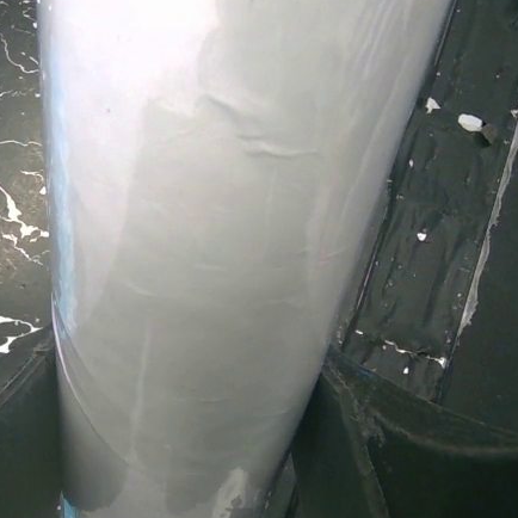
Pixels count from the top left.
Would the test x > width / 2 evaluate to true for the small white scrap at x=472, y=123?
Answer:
yes
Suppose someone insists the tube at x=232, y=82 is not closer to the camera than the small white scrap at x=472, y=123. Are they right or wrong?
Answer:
wrong
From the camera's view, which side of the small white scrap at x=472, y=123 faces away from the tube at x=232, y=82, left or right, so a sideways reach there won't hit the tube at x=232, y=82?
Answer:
right
